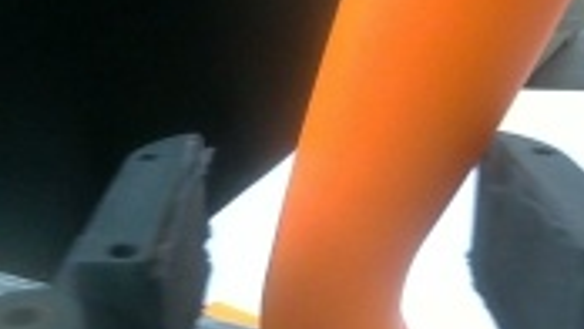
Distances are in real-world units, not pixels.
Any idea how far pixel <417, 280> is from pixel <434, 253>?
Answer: 0.9 in
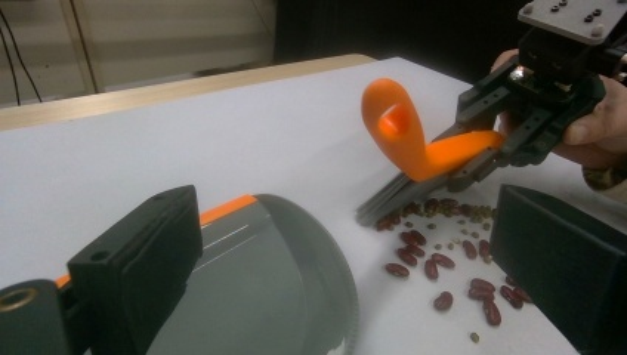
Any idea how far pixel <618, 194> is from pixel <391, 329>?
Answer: 10.6 in
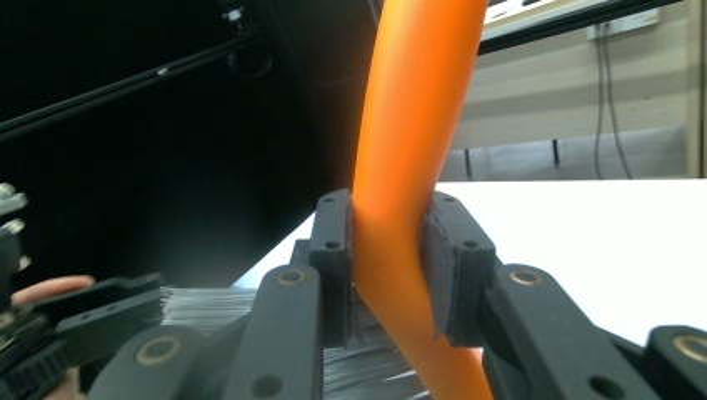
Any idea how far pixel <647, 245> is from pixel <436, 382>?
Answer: 11.8 in
